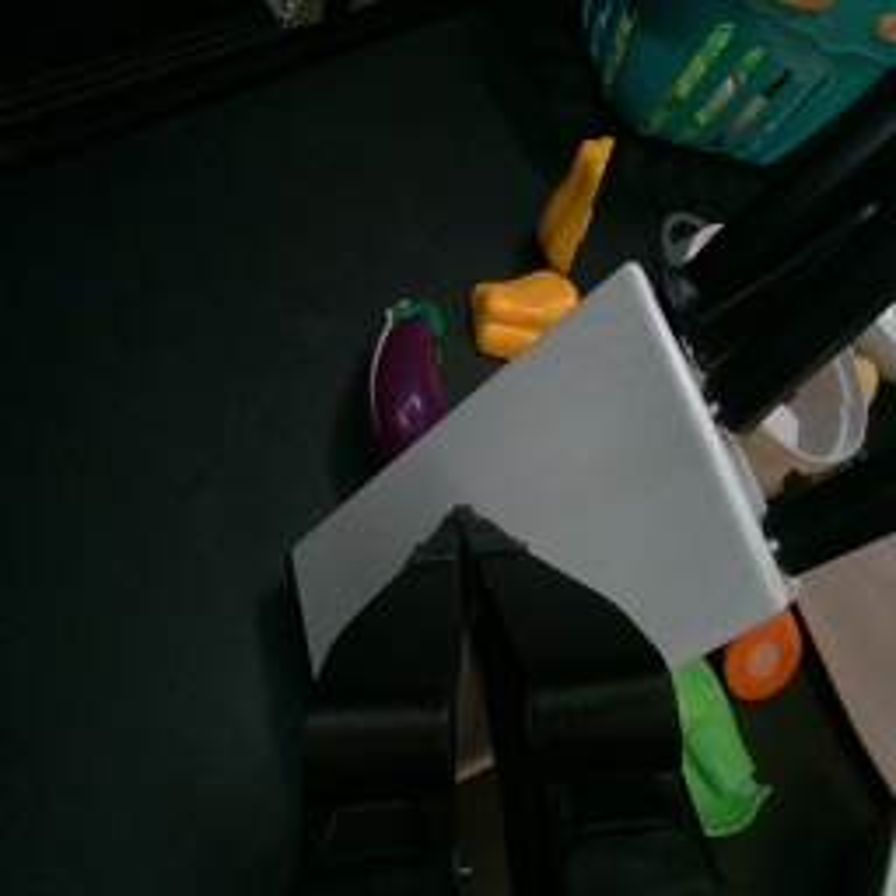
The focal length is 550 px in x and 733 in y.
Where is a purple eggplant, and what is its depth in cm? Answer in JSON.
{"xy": [407, 404], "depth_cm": 22.5}
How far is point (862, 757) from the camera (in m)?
0.266
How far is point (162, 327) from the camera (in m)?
0.239
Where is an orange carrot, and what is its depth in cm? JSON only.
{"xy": [761, 659], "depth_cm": 24.3}
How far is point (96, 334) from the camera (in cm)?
22.8
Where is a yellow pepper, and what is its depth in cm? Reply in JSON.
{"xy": [509, 316], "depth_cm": 28.6}
